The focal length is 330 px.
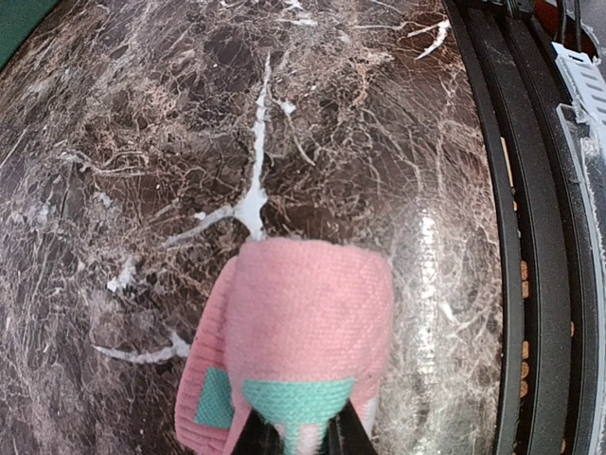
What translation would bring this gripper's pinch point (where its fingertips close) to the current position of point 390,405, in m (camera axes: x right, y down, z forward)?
(0.034, 0.016, 0.019)

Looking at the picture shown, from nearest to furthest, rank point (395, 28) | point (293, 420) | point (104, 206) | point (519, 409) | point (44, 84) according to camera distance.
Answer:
1. point (293, 420)
2. point (519, 409)
3. point (104, 206)
4. point (395, 28)
5. point (44, 84)

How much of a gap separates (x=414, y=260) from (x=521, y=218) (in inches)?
2.42

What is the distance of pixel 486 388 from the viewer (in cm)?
10.6

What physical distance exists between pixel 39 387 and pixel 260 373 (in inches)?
5.74

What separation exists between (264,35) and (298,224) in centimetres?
13.1

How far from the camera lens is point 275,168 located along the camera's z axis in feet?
0.484

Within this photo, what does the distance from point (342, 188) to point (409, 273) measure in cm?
4.7

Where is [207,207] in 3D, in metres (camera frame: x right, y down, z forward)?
(-0.040, -0.010, 0.144)

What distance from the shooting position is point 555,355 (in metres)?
0.105

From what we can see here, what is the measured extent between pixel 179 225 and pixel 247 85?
3.37 inches

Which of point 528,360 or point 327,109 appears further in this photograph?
point 327,109

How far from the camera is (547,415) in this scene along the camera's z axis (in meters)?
0.096

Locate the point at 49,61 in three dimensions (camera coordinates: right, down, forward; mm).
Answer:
(-230, -157, 216)

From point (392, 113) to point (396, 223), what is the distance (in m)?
0.059

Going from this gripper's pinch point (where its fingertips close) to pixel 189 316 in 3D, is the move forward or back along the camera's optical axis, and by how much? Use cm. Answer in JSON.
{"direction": "forward", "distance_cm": 3.8}

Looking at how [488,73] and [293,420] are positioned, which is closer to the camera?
[293,420]

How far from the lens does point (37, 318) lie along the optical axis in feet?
0.439

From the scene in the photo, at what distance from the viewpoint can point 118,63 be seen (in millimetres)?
192

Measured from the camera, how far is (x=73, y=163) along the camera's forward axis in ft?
0.540

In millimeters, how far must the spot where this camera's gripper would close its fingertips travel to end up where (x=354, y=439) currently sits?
33

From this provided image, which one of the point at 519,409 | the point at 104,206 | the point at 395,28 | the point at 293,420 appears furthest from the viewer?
the point at 395,28

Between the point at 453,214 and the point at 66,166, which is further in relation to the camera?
the point at 66,166

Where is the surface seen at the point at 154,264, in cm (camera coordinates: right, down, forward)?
(-6.4, 1.6, 13.8)

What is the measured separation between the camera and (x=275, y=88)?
0.539 ft

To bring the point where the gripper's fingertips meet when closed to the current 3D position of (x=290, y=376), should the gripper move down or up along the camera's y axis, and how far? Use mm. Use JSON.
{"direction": "up", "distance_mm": 18}

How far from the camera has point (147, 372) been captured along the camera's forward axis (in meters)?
0.122
